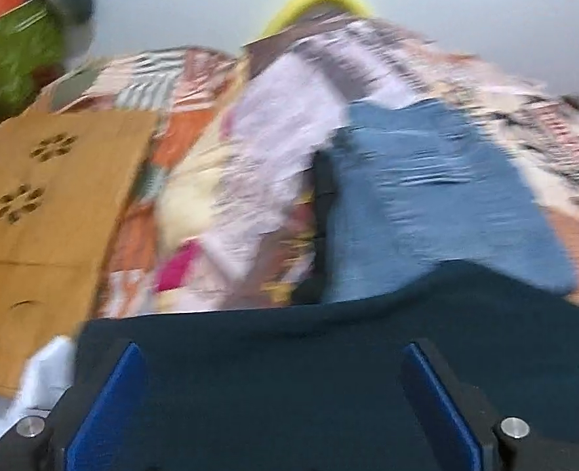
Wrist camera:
Could you estimate how far pixel <13, 148> is from the camera?
1) 21.7 inches
2) 10.2 inches
1) 21.7 inches
Estimate the distance between the camera and pixel <149, 425>.
1) 9.0 inches
2) 5.8 inches
3) 13.8 inches
1) 9.0 inches
Between pixel <248, 115> and pixel <425, 8>, which is nearer the lens?
1) pixel <425, 8>
2) pixel <248, 115>
2) pixel <248, 115>
What's the camera's distance to pixel <233, 379>?
1) 9.9 inches
2) 21.8 inches
3) 14.7 inches
1) 9.9 inches
Tell me the distance between pixel <13, 148> and pixel <250, 15>.
1) 60.4 inches
2) 40.8 inches
3) 89.4 inches
2) 40.8 inches
depth from camera for pixel <250, 15>
1) 138.7 inches
2) 84.1 inches
3) 30.9 inches
4) 51.0 inches
4) 51.0 inches
